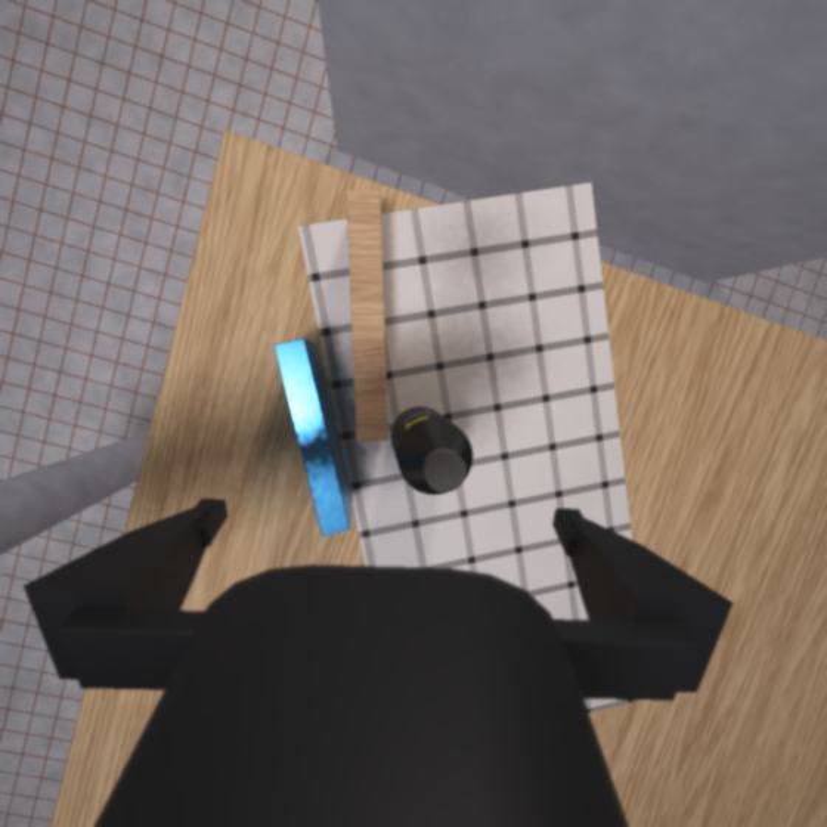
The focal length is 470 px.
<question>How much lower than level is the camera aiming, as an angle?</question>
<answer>about 81°</answer>
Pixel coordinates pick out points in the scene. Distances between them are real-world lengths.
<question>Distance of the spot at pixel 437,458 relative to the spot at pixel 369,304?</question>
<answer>about 15.3 centimetres</answer>
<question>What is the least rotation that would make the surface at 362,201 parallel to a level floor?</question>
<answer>about 0°</answer>
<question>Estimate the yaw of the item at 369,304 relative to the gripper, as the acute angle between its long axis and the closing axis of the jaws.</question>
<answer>about 87°</answer>
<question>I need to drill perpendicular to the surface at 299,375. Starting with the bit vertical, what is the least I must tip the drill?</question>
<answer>about 0°</answer>
